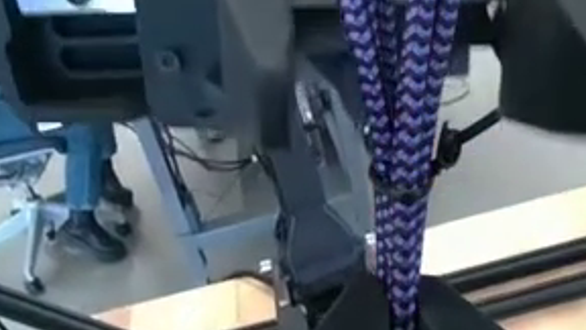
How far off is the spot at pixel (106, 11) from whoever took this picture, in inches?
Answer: 6.4
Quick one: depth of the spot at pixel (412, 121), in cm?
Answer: 9.3
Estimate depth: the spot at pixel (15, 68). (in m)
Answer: 0.164
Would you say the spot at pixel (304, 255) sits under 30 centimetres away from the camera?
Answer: No.
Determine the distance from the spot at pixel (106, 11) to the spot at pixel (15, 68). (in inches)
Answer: 1.0
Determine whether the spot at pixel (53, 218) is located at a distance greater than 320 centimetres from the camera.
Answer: No.
